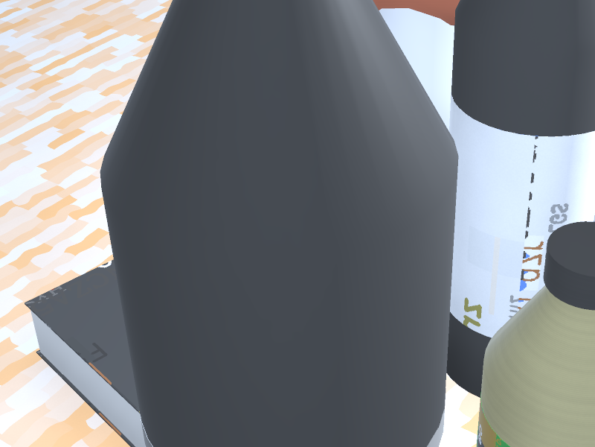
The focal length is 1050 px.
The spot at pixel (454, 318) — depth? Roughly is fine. About 506 millimetres.
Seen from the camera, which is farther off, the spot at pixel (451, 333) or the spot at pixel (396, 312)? The spot at pixel (451, 333).
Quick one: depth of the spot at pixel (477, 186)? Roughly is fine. About 453 millimetres.
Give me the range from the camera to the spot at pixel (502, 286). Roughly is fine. About 472 millimetres.
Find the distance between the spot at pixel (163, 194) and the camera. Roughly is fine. About 231 millimetres.
